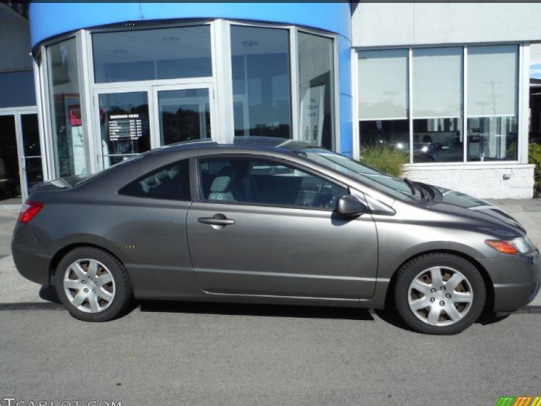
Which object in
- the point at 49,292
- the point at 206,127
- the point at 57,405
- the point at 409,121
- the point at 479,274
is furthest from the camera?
the point at 409,121

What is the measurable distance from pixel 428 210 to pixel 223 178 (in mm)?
1724

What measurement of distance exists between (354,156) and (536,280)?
7.84m

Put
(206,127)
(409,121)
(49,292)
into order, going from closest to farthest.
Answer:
(49,292)
(206,127)
(409,121)

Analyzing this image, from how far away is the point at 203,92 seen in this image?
9.50 metres

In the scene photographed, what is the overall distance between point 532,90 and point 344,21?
19.5m

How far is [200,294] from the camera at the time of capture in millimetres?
4761

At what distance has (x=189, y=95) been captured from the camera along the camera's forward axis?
9583mm

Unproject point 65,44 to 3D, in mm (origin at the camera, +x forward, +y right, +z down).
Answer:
(10029, -3638, -2804)

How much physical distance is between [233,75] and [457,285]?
6.34 m

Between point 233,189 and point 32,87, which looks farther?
point 32,87

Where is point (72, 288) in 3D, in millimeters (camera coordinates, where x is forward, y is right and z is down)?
(4921, -1729, 748)

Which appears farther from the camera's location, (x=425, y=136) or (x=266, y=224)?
(x=425, y=136)

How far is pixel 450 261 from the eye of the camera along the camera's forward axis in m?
4.37

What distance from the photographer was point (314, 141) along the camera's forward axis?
10.8 meters

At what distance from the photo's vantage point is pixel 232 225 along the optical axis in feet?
15.1

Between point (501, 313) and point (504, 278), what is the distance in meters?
0.41

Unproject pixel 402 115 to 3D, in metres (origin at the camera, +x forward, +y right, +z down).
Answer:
(12.32, 2.89, -1.91)

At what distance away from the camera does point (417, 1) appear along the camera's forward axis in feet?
38.6

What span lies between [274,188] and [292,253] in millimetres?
597

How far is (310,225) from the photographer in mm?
4493

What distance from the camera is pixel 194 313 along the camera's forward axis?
5205 mm

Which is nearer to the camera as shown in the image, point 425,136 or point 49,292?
point 49,292
